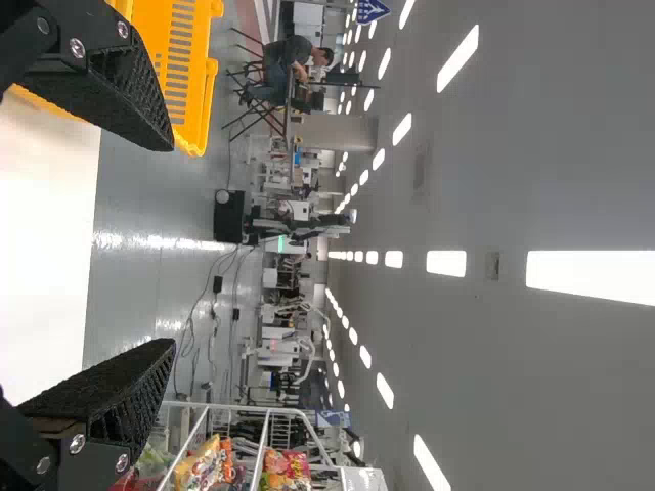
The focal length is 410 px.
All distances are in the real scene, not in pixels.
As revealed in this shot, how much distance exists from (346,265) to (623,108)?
7601 mm

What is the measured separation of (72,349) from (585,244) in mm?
2654

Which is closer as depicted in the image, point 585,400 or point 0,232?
point 0,232

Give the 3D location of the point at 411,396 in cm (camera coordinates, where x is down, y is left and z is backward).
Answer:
(213.8, -110.9, -559.1)

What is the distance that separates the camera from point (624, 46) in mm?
2228

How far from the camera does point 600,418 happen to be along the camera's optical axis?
2.217 meters

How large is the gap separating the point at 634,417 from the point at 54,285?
2.527 metres

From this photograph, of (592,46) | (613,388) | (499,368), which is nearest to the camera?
(613,388)

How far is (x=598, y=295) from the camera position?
2.272 metres

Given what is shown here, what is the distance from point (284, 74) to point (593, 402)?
167.37 inches

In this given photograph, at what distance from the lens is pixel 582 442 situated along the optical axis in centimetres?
233.9

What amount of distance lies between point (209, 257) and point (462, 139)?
120.50 inches

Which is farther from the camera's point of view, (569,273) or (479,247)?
(479,247)

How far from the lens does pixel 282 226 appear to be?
468.1 centimetres

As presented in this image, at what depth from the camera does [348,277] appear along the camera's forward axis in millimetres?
9590

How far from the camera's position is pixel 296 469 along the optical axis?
1725 mm

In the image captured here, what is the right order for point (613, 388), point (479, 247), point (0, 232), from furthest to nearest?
1. point (479, 247)
2. point (613, 388)
3. point (0, 232)

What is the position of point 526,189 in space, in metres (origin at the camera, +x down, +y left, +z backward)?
(-0.414, -1.504, -3.106)

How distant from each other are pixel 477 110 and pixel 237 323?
471.4 cm

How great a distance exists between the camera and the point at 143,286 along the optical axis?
2.646 m

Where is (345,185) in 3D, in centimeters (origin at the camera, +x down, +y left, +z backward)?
(-133.9, -30.9, -940.2)

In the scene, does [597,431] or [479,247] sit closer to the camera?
[597,431]

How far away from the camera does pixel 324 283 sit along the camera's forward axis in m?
9.548
